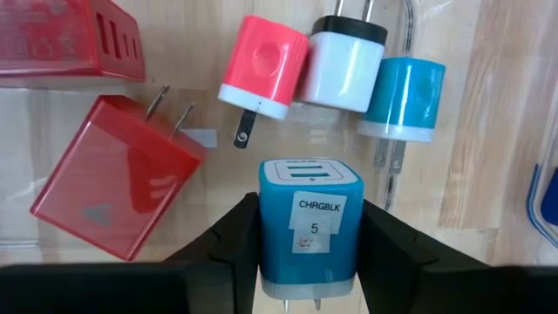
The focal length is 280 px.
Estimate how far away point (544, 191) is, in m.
0.178
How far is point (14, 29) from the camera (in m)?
0.083
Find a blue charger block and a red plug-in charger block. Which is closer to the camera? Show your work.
Blue charger block: at (310, 187), depth ≈ 8.0 cm
Red plug-in charger block: at (128, 164), depth ≈ 11.2 cm
Compare the depths: 8.0 < 11.2
Answer: blue charger block
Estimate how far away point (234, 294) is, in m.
0.062
